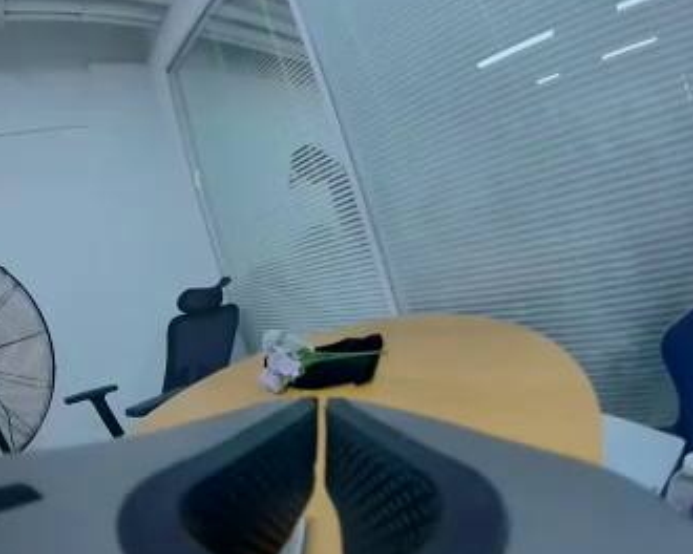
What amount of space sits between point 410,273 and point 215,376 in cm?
69.8

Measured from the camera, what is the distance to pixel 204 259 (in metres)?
1.782

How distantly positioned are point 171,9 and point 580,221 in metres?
2.331

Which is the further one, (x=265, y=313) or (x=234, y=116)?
(x=265, y=313)

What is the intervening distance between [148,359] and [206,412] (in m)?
1.111

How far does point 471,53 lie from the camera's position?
0.665 meters

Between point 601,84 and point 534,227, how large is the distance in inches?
14.81

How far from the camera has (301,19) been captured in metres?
0.901

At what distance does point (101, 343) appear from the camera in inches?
54.32

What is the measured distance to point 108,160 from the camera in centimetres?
145.6

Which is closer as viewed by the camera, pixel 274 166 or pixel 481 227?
pixel 481 227

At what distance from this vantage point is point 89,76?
1.372 metres

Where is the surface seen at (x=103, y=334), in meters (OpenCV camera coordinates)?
(-1.251, 0.334, 1.390)

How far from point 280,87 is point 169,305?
51.13 inches

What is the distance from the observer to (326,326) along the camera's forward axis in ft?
4.337

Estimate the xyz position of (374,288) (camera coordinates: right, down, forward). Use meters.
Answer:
(0.099, 0.041, 1.099)

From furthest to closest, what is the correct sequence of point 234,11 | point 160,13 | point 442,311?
1. point 160,13
2. point 234,11
3. point 442,311

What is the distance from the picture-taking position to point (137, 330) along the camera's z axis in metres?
1.505

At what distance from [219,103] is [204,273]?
973mm

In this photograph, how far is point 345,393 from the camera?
0.651 meters

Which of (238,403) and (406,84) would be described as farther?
(406,84)

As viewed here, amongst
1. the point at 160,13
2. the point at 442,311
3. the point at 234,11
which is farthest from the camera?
the point at 160,13

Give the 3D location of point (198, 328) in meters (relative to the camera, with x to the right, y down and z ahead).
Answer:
(-0.704, 0.259, 1.425)
